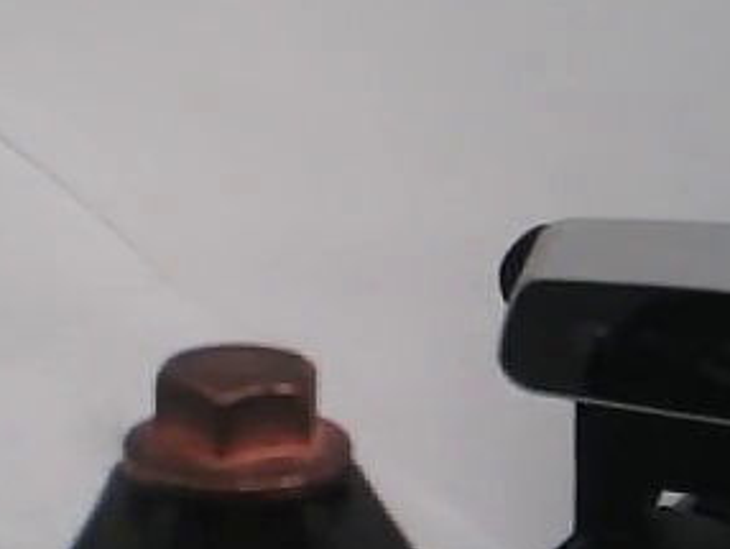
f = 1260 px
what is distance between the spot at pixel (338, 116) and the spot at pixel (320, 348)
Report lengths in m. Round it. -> about 0.13 metres
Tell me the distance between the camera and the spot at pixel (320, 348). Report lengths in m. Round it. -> about 0.70 metres
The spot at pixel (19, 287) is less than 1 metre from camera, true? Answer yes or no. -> yes
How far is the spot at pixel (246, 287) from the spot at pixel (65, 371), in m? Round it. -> about 0.13 metres
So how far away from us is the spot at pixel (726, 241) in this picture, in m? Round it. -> about 0.22 metres
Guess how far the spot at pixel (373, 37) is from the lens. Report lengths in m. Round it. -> about 0.65 metres
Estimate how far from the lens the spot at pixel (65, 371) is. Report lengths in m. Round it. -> about 0.61 metres
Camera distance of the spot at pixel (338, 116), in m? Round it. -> about 0.66 metres
